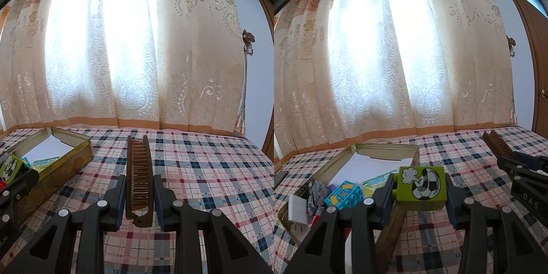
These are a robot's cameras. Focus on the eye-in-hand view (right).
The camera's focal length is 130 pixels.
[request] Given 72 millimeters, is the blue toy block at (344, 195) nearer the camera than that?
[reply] No
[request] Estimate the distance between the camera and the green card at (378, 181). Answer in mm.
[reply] 213 millimeters
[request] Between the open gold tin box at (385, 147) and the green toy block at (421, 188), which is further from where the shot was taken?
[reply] The open gold tin box
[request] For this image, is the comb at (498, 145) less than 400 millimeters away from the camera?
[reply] Yes
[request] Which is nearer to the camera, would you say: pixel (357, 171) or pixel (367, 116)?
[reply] Pixel (357, 171)
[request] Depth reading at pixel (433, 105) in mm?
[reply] 440 millimeters
